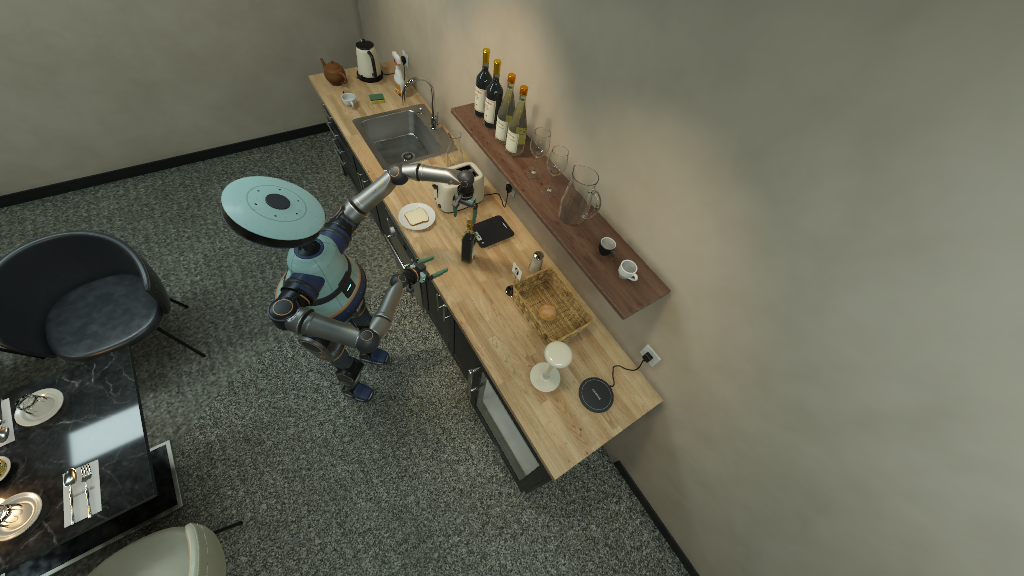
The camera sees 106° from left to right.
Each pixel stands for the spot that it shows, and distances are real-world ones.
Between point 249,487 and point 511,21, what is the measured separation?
269.6 centimetres

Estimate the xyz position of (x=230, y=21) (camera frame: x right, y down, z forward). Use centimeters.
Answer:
(-201.6, -190.8, 276.8)

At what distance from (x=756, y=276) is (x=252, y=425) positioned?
2.688 metres

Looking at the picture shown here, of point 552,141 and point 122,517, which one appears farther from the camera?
point 122,517

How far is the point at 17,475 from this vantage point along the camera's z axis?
144.6 cm

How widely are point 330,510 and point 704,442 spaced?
1.965m

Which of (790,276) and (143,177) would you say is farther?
(143,177)

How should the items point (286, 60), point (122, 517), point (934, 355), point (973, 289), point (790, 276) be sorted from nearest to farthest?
point (973, 289), point (934, 355), point (790, 276), point (122, 517), point (286, 60)

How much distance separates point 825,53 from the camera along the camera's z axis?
0.807 meters

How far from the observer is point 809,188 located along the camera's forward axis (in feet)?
3.053

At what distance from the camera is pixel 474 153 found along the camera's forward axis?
239.5 centimetres

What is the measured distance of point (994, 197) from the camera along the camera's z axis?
691 mm

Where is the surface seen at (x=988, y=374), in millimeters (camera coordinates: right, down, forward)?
(975, 177, 791)

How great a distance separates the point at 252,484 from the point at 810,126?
286.8 centimetres

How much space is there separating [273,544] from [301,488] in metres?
0.270

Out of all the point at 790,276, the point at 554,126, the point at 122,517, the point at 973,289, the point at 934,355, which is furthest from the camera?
the point at 122,517

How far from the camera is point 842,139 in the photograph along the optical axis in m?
0.840

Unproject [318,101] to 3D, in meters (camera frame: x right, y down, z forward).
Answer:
(-1.759, -1.696, 3.515)

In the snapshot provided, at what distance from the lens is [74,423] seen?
155.9 cm

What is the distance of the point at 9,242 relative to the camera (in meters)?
2.723

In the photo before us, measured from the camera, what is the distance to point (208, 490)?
6.910 feet

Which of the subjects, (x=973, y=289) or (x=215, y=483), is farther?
(x=215, y=483)

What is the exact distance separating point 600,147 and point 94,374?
7.630ft
